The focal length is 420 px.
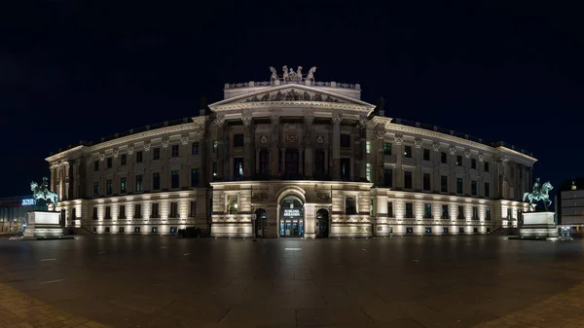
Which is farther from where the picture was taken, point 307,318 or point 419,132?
point 419,132

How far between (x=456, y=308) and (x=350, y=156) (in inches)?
2123

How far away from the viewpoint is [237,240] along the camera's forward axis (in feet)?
160

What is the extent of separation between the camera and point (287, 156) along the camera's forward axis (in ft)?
201

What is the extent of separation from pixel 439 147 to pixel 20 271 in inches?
2870

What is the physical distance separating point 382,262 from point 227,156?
45.6m

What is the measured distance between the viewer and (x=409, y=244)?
3734 centimetres

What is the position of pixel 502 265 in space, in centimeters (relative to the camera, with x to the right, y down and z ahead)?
(874, 420, 1723)

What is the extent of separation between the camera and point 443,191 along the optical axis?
78062mm

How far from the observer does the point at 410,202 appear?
72.6 metres

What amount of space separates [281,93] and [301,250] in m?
35.5

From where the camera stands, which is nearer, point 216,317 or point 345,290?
point 216,317

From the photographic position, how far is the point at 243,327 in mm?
7184

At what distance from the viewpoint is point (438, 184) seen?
7694 cm

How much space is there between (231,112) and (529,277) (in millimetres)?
52334

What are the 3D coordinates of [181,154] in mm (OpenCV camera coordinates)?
(-19069, -1680, 71750)

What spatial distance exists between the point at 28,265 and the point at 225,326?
14.0m

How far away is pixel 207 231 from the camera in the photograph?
6600 cm

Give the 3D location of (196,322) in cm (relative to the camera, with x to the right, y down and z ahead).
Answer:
(-172, 285, 748)

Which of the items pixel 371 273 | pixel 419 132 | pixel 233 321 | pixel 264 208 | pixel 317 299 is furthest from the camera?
pixel 419 132

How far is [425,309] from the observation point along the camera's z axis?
8578mm

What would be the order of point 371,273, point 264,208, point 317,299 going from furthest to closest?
point 264,208 → point 371,273 → point 317,299

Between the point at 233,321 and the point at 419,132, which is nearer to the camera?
the point at 233,321
